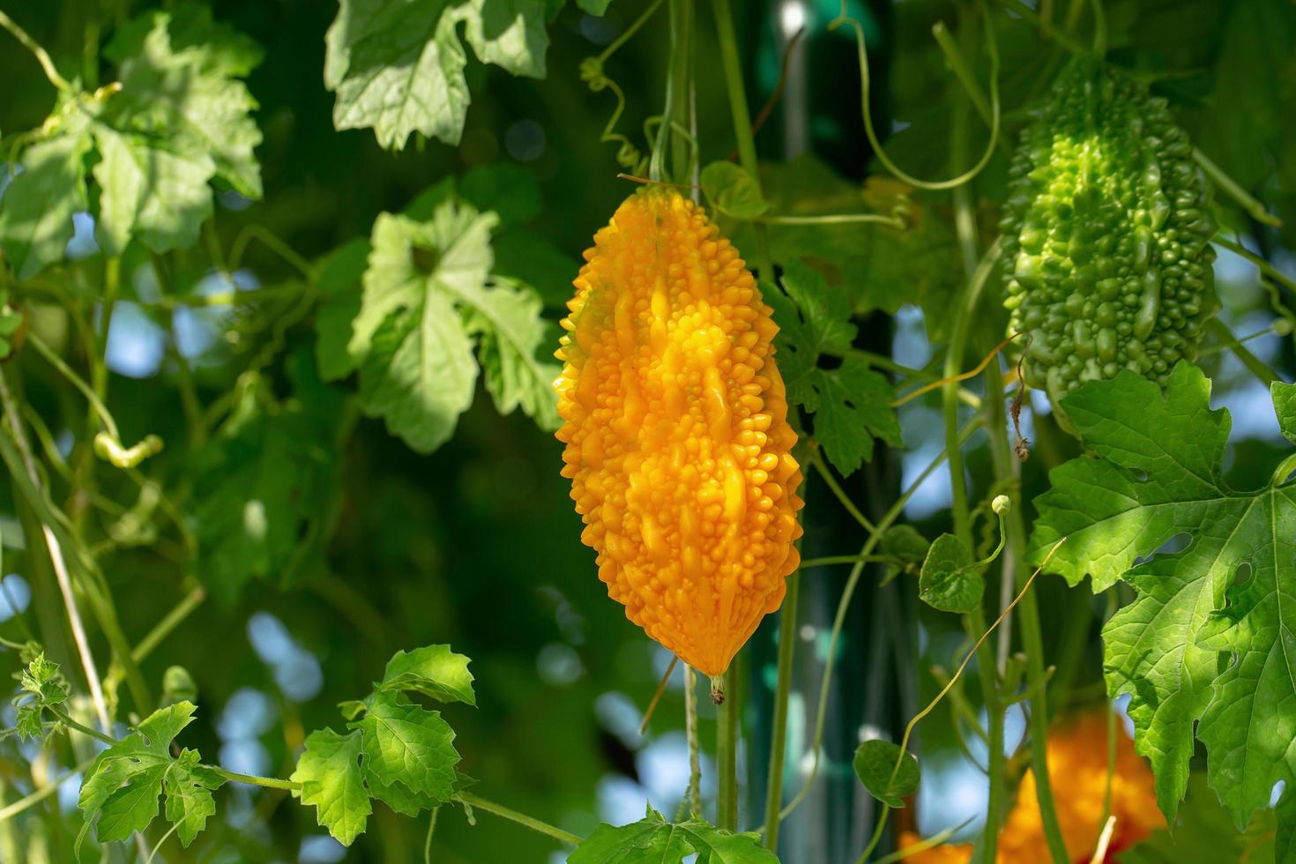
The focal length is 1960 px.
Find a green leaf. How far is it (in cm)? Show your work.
Location: (421, 320)
Edges: (405, 442), (437, 209)
Span in pixels = sqrt((437 - 405)^2 + (442 - 209)^2) = 235 px
True span ≈ 8.7 cm
Distance from the camera = focal length * true span / span in pixels = 1960 * 8.7 / 235 = 72.6 cm
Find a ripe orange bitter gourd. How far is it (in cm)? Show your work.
Location: (680, 432)
Edges: (648, 187), (711, 673)
Span in pixels = sqrt((711 - 648)^2 + (673 - 187)^2) = 490 px
True span ≈ 14.0 cm
Distance from the camera = focal length * true span / span in pixels = 1960 * 14.0 / 490 = 56.0 cm
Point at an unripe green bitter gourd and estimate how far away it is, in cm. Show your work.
Location: (1106, 236)
Edges: (1064, 422), (1095, 60)
Span in pixels = sqrt((1095 - 1064)^2 + (422 - 60)^2) = 363 px
True span ≈ 11.3 cm
Distance from the camera = focal length * true span / span in pixels = 1960 * 11.3 / 363 = 61.0 cm
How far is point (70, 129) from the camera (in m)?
0.714
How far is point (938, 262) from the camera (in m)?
0.714
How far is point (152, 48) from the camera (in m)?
0.726
